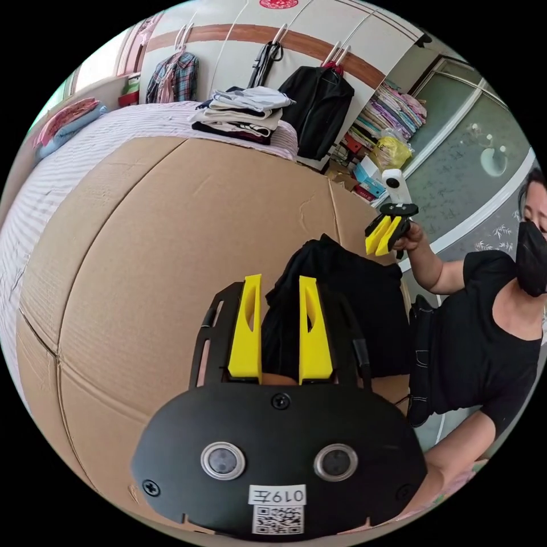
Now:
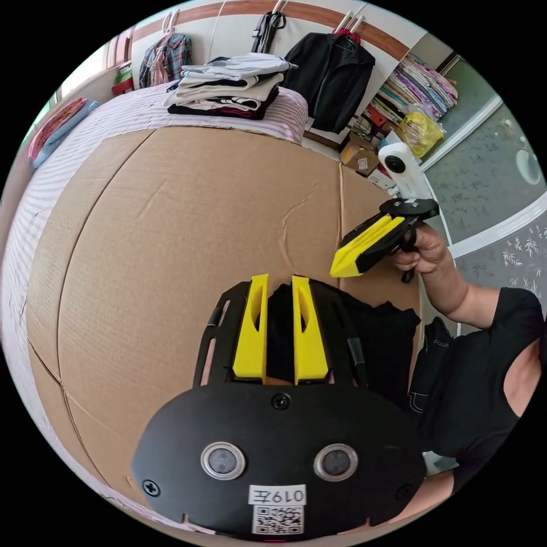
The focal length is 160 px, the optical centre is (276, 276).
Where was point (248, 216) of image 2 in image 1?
[277, 204]
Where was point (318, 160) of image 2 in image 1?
[314, 176]
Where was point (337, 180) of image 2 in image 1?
[329, 190]
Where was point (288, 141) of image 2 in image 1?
[293, 162]
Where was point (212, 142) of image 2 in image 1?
[241, 156]
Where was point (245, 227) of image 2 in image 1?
[277, 210]
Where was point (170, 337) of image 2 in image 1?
[227, 274]
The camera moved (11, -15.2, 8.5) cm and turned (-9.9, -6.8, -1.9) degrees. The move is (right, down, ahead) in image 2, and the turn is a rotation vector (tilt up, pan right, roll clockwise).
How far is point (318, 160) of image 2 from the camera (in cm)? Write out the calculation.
In image 1: (314, 176)
Lens distortion: too large to triangulate
Depth: about 37.1 cm
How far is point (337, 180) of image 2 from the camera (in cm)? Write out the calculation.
In image 1: (329, 190)
Lens distortion: too large to triangulate
Depth: about 36.8 cm
